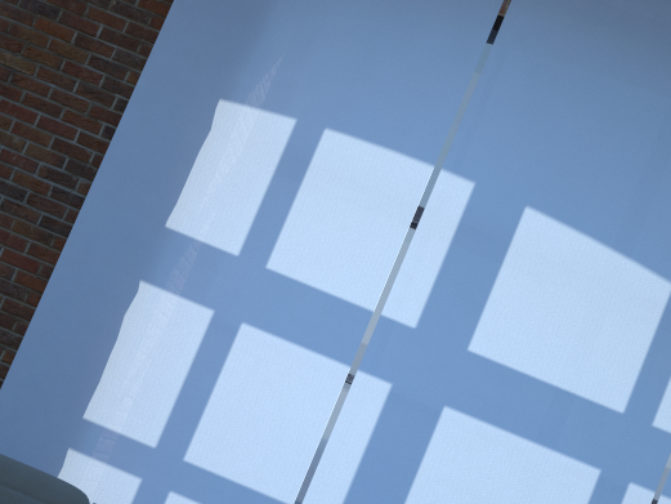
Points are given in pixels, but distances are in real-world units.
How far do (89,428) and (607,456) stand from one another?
2.13 m

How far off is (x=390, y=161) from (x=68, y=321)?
151 cm

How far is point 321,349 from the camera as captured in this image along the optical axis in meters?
4.72

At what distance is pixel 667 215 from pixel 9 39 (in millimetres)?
2930

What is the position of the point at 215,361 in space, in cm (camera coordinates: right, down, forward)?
(-50, 45, 472)

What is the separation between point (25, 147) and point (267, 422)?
1597 millimetres

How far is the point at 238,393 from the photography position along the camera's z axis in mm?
4689

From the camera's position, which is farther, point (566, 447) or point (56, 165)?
point (56, 165)

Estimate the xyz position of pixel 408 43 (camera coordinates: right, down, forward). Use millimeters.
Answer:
(313, -882, 4991)

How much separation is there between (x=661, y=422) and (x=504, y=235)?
1.01m

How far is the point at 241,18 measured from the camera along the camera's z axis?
5029 millimetres

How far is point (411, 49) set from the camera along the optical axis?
16.4 ft

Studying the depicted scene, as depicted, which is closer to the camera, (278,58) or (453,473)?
(453,473)

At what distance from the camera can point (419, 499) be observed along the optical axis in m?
4.58

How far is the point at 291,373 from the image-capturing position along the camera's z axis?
4.70 metres

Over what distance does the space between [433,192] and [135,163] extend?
126 centimetres

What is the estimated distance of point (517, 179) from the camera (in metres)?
4.86

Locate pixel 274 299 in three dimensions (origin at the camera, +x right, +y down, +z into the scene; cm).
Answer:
(-25, 20, 477)

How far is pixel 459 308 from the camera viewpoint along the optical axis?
187 inches

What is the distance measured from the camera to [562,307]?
4.74 m
